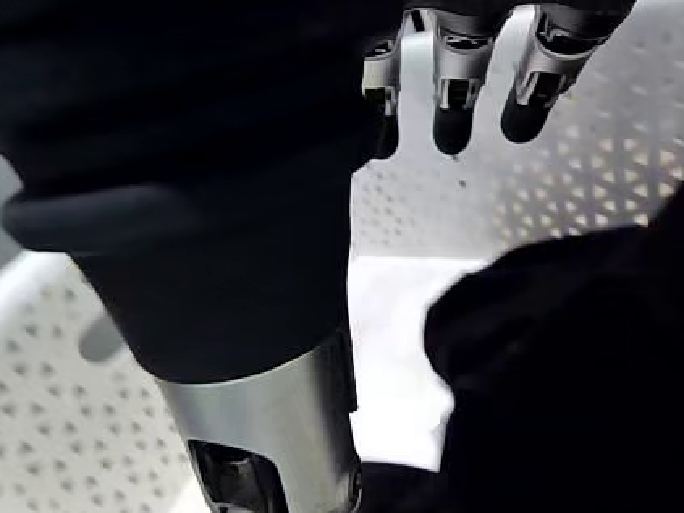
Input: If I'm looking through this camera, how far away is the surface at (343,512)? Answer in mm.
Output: 79 mm
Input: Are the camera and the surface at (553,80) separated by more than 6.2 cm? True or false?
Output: true
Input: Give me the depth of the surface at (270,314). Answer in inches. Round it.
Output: 3 in
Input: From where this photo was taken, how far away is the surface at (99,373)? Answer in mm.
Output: 237 mm
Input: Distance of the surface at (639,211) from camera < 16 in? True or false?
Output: true
